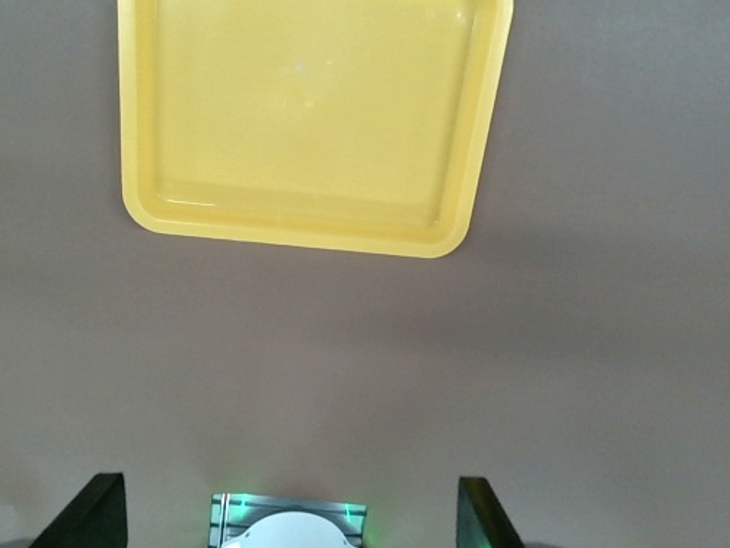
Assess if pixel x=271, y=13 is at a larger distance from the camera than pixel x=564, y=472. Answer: no
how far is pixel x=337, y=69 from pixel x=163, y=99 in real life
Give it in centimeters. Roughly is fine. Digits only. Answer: 16
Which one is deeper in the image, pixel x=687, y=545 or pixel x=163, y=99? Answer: pixel x=687, y=545
